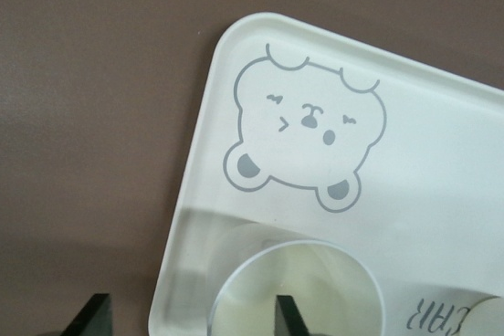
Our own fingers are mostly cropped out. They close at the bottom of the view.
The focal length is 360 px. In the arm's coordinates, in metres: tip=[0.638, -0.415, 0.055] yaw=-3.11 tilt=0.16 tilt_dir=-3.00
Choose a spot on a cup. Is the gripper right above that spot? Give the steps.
Cup: pixel (291, 267)
Where the gripper would land: (184, 283)
Gap right in the picture ≈ 0.066 m
Gap up in the picture ≈ 0.007 m
Picture right, in the arm's axes = (cos(yaw), sin(yaw)) = (cos(-3.11), sin(-3.11)) = (-1.000, -0.032)
Picture up, in the arm's axes = (-sin(yaw), cos(yaw)) = (0.032, -1.000)
Move = gap right · picture right + gap up · picture up = 0.066 · (-1.000, -0.032) + 0.007 · (0.032, -1.000) = (-0.066, -0.009) m
New position = tip + move = (0.638, -0.415) + (-0.066, -0.009) = (0.572, -0.424) m
Length of the move = √((-0.066)² + (-0.009)²) = 0.067 m
Lined up (within 0.02 m)? 0.067 ≥ 0.02, so no
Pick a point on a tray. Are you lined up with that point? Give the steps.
Tray: pixel (342, 141)
Where the gripper would land: (184, 283)
Gap right in the picture ≈ 0.103 m
Gap up in the picture ≈ 0.085 m
Picture right, in the arm's axes = (cos(yaw), sin(yaw)) = (cos(-3.11), sin(-3.11)) = (-1.000, -0.032)
Picture up, in the arm's axes = (-sin(yaw), cos(yaw)) = (0.032, -1.000)
Move = gap right · picture right + gap up · picture up = 0.103 · (-1.000, -0.032) + 0.085 · (0.032, -1.000) = (-0.100, -0.088) m
New position = tip + move = (0.638, -0.415) + (-0.100, -0.088) = (0.538, -0.503) m
Length of the move = √((-0.100)² + (-0.088)²) = 0.133 m
Lined up (within 0.02 m)? 0.133 ≥ 0.02, so no
